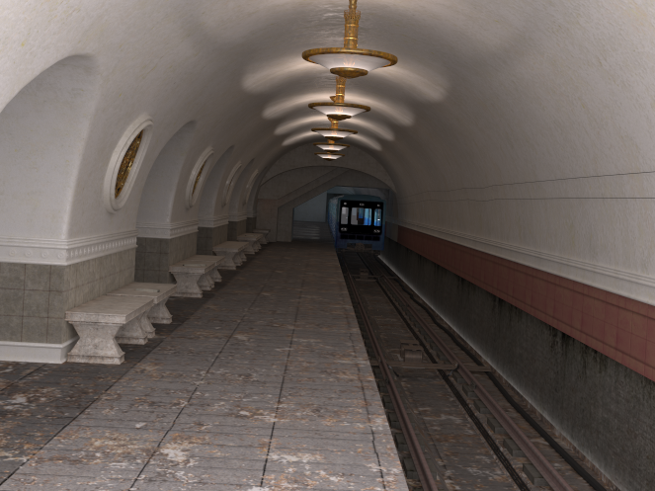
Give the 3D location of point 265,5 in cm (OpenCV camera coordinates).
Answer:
(-67, -259, 934)

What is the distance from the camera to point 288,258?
25.8m

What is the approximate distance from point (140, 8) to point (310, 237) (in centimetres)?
3361

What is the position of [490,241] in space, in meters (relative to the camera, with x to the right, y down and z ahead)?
(2.90, -0.07, 15.60)

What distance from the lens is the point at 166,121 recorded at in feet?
37.5

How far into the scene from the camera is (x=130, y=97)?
9.15 metres

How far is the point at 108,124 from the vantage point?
8974 millimetres

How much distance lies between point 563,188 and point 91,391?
607 centimetres

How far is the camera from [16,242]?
8690 mm

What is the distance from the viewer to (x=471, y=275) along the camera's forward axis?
17.5 metres

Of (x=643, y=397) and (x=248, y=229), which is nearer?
(x=643, y=397)

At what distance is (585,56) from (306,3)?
336 cm

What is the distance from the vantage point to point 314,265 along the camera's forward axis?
23680 millimetres

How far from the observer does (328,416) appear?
7222 millimetres

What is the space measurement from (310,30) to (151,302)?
4.05 meters

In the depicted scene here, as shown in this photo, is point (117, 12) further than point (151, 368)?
No

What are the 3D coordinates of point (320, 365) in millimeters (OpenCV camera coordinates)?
(-74, 1275, 9430)

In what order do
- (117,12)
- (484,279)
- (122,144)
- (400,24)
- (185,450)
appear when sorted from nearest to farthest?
(185,450)
(117,12)
(122,144)
(400,24)
(484,279)

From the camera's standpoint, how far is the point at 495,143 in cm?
1327

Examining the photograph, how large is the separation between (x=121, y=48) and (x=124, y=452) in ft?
12.0

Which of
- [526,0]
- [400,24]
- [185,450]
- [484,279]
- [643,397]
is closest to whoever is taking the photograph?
[185,450]

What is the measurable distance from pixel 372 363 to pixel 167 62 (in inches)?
285

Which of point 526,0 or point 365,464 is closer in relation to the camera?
point 365,464
